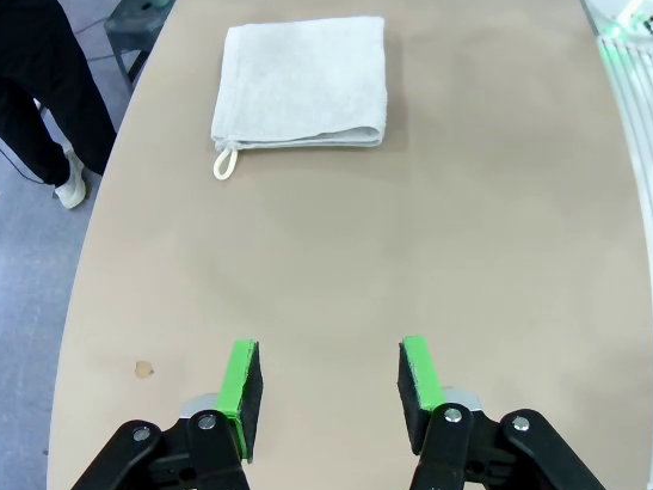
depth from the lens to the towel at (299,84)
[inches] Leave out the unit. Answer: 17.8
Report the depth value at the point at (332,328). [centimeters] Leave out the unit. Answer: 37.0
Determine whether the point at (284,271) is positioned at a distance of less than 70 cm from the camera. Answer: Yes.
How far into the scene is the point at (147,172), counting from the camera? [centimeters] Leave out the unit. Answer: 43.4
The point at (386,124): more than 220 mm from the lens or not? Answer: Yes.
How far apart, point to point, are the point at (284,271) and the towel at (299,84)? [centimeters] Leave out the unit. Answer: 20.9
